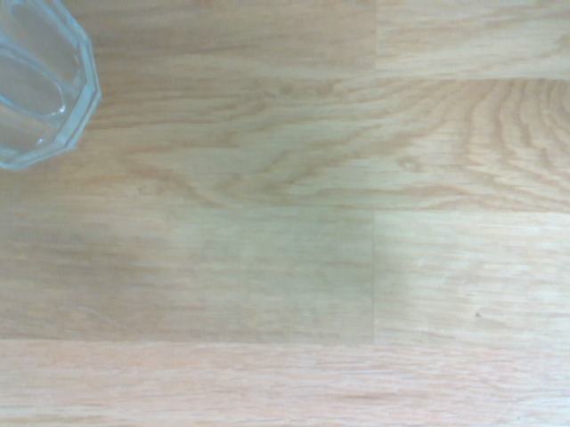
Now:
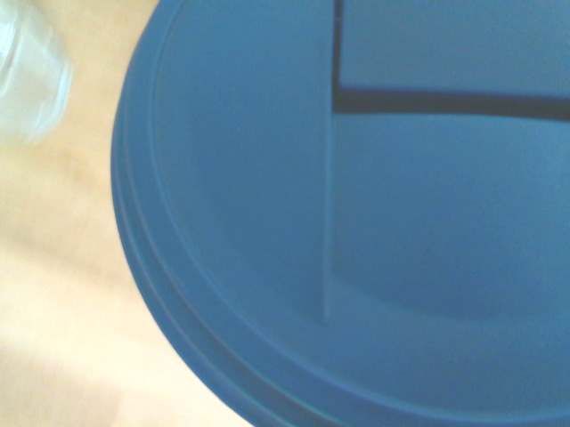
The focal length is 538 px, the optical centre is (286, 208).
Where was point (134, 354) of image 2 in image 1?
out of view
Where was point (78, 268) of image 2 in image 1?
[226, 358]
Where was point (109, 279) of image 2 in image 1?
[284, 359]
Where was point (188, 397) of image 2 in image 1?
out of view
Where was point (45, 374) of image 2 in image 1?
out of view
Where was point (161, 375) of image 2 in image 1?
out of view
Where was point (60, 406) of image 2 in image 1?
out of view
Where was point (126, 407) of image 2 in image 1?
out of view
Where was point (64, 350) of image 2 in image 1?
out of view
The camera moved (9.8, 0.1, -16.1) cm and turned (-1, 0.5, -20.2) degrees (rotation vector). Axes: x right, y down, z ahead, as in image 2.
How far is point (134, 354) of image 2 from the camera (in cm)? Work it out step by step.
Same point in image 1: out of view, so can't triangulate
Estimated depth ≈ 36.8 cm
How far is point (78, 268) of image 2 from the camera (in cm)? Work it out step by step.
Same point in image 1: (226, 358)
Lens distortion: small
With the camera's turn undone = (226, 358) rotated by (1, -0.5, 20.2) degrees = (175, 318)
Parallax in x = 175 − 78 = 97 px
Pixels from centre = 175 − 286 = -111 px
Depth = (focal length × move right − pixels from centre × move ahead) ÷ parallax = (538 × 9.8 − (-111) × (-16.1)) ÷ 97 = (5272.4 − 1787.1) ÷ 97 = 3485.3 ÷ 97 = 35.9 cm
